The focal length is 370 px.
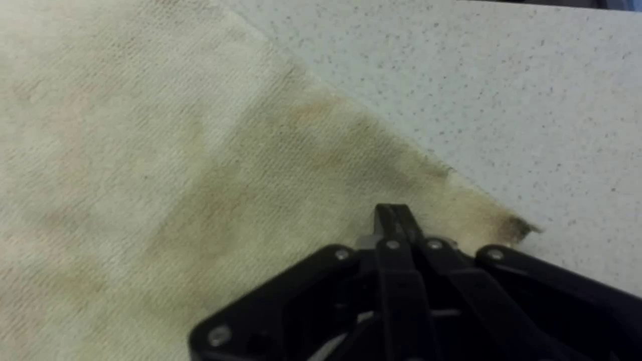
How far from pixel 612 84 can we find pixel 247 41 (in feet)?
0.669

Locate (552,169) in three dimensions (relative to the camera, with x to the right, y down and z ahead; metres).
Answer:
(0.121, -0.006, 0.193)

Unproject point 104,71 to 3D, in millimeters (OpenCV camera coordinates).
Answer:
(-98, -49, 166)

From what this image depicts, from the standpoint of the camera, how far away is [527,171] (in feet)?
0.623

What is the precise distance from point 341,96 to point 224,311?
118 mm

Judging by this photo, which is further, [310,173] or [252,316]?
[310,173]

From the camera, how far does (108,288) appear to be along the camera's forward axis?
0.149 m

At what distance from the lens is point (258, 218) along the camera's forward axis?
16.5cm

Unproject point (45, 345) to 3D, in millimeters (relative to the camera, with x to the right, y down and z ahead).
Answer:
(-106, 63, 141)

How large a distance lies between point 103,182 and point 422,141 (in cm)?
14.7

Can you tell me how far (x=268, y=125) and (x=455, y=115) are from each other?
0.313ft

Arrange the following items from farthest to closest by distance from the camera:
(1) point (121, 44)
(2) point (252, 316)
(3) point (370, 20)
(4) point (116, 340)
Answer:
(3) point (370, 20)
(1) point (121, 44)
(4) point (116, 340)
(2) point (252, 316)

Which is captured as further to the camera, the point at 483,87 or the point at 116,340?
the point at 483,87

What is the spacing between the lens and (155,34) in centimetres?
17.2

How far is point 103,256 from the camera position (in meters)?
0.152

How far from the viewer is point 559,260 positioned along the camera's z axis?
0.183 meters

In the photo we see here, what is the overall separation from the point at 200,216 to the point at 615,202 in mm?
211

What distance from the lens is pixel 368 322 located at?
94 mm

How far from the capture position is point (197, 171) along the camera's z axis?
0.163 m

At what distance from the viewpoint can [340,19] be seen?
0.616 ft

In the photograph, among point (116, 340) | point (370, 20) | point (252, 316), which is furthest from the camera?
point (370, 20)

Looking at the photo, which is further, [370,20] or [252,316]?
[370,20]
